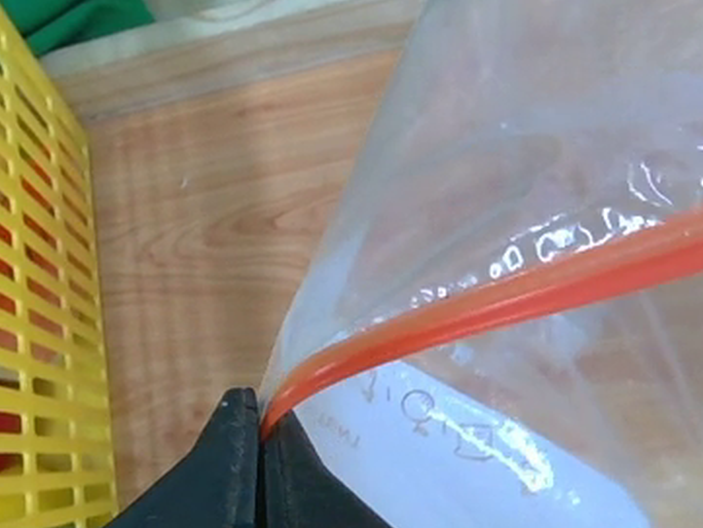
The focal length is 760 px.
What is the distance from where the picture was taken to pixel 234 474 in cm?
10.0

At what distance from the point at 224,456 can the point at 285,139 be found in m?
0.335

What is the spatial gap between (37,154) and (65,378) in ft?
0.340

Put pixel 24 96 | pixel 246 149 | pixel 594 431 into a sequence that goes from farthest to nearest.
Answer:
pixel 246 149 → pixel 594 431 → pixel 24 96

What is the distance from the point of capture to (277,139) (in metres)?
0.427

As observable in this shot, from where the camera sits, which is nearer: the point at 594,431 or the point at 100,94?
the point at 594,431

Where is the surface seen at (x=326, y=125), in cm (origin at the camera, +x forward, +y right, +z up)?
(42.6, -1.5, 7.5)

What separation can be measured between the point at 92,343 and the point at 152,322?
1.57 inches

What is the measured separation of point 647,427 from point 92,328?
10.89 inches

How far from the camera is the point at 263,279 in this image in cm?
40.6

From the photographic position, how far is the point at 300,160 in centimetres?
42.3

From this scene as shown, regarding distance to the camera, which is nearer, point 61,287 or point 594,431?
point 61,287

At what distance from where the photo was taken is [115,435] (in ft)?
1.285

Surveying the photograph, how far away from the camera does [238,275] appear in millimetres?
409

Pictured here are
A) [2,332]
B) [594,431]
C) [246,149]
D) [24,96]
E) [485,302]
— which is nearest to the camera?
[485,302]

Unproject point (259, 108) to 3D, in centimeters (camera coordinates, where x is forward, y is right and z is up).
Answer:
(43.4, -5.3, 8.7)

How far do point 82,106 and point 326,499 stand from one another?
1.252 ft

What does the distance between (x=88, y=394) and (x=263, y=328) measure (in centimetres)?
9.6

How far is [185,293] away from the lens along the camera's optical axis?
409mm

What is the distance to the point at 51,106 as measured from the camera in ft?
1.221

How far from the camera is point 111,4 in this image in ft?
1.365

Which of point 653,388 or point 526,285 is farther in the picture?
point 653,388

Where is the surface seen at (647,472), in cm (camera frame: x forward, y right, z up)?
(36.0, 13.5, -9.7)
